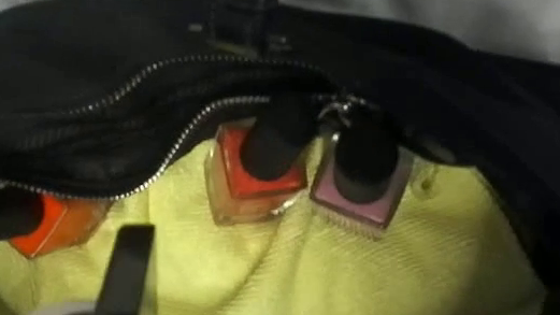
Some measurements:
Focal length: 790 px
Given 0.2 meters, is the red bottle @ (259, 176) nearer the camera than that?
nope
Estimate the distance that separates the red bottle @ (259, 176) and the point at (557, 74). Report lengths in m. No need to be exact.
0.11
distance camera the mauve bottle @ (362, 194)
Report lengths in m. No need to be exact.
0.24
Give me the depth of the orange bottle @ (61, 225). Report lengths in m. No need to be exact.
0.26
At what distance from the camera does the point at (142, 152) appear (m)? No need to be exact.
0.25
Is the point at (373, 154) further back in the scene than the point at (341, 268)?
nope
Check whether the distance from the camera to the point at (405, 228) exceeds 0.11 meters.
yep
